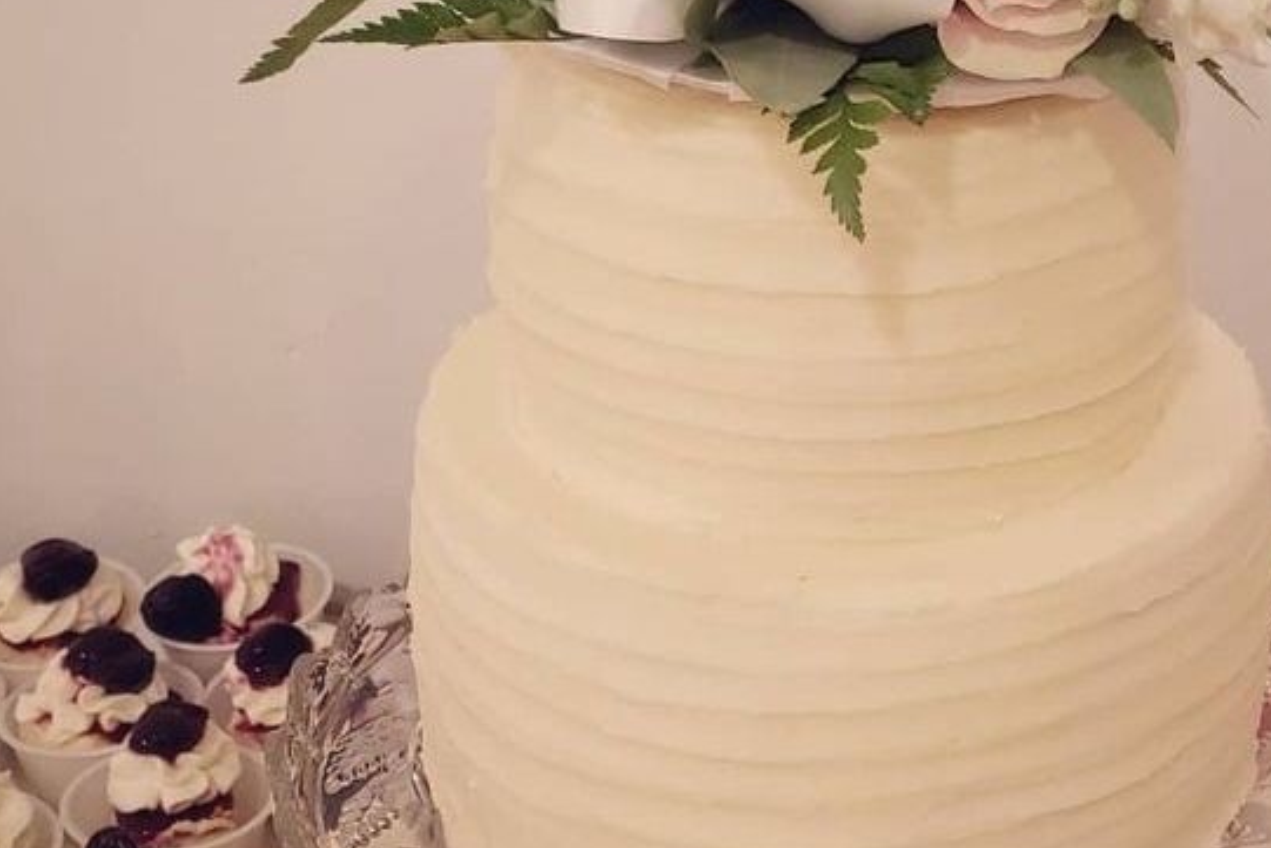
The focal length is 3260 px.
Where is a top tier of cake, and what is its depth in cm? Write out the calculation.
Location: (823, 325)
Edges: (487, 276), (1182, 330)
Span in pixels = √((1182 − 487)² + (330 − 276)²) = 697 px
True span ≈ 15.8 cm
Depth = focal length × true span ÷ span in pixels = 3260 × 15.8 ÷ 697 = 73.9 cm
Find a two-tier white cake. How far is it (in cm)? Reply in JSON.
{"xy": [837, 536], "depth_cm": 75.3}
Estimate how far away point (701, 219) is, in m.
0.725
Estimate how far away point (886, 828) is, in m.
0.763
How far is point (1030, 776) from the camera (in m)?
0.767
